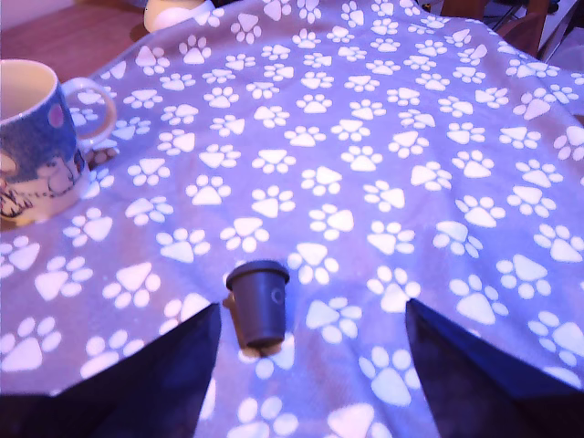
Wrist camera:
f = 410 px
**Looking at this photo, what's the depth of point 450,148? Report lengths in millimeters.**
Roughly 342 millimeters from the viewpoint.

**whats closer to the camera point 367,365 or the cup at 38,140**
It's point 367,365.

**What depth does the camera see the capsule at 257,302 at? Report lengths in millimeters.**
Depth: 217 millimeters.

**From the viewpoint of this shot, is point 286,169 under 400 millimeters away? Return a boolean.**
true

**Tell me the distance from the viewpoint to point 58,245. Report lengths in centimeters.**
Point 58,245 sits about 27.2 centimeters away.

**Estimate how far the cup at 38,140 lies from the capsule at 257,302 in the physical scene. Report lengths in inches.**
It's about 6.6 inches.

